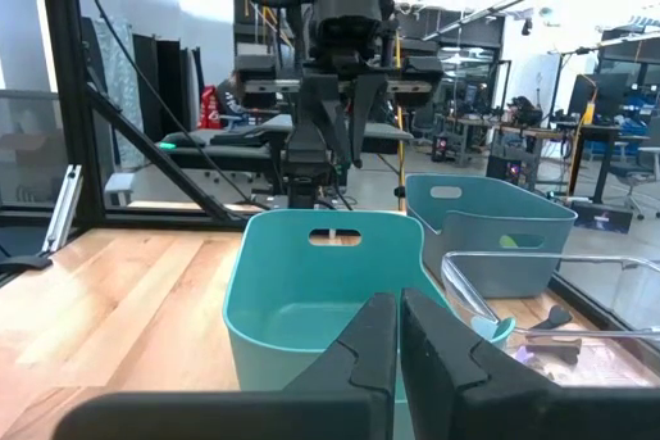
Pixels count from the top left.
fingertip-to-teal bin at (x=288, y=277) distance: 39 cm
